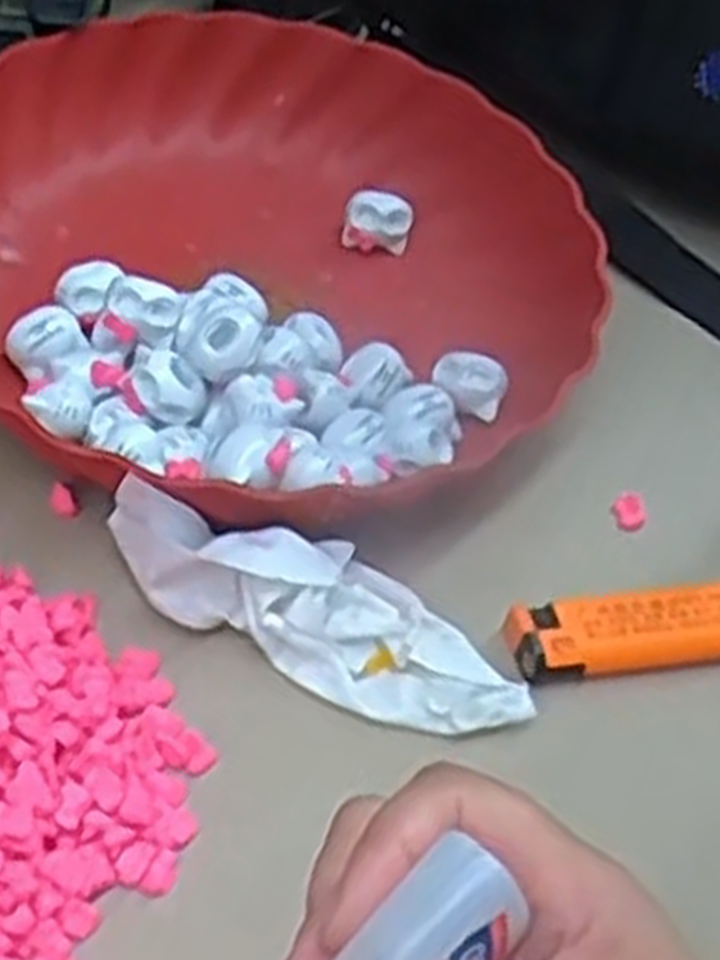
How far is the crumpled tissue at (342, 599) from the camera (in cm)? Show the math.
Edge pixels: (116, 494), (537, 715)
True span ≈ 13.8 cm
Span in the image = √((537 - 116)² + (715 - 494)²) = 475 px
Focal length ≈ 1380 px
Distance = focal length · true span / span in the image = 1380 · 13.8 / 475 = 40.1 cm
